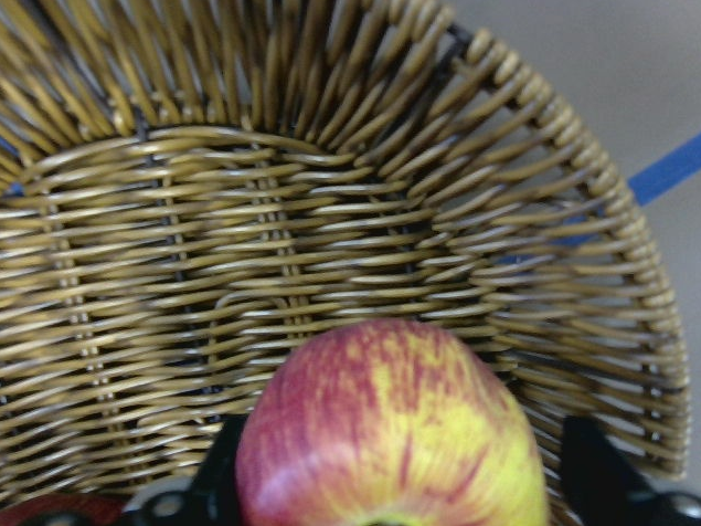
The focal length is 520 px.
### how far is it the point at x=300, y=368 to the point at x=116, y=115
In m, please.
The vector from the point at x=300, y=368 to the point at x=116, y=115 has a length of 0.103 meters.

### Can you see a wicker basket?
yes

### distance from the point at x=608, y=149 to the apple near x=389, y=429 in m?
Measured in 3D, the distance from the point at x=608, y=149 to the apple near x=389, y=429 is 0.125 meters.

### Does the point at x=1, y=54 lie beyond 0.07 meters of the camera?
yes

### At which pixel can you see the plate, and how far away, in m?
I can't tell, because I don't see any plate.

